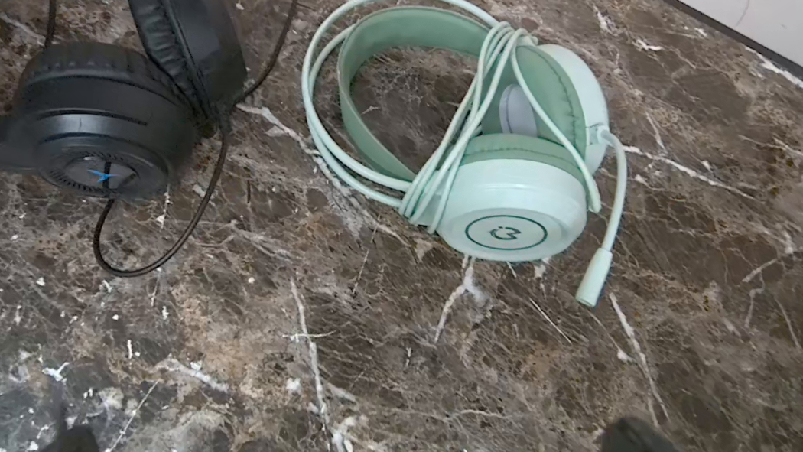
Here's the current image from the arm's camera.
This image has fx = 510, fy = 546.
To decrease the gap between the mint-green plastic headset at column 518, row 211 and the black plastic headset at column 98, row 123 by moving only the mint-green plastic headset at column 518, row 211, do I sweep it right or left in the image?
Left
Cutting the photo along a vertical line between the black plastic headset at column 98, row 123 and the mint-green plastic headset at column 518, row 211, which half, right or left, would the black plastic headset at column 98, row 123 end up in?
Left
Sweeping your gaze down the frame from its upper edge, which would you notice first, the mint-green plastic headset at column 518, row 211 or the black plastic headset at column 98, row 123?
The black plastic headset
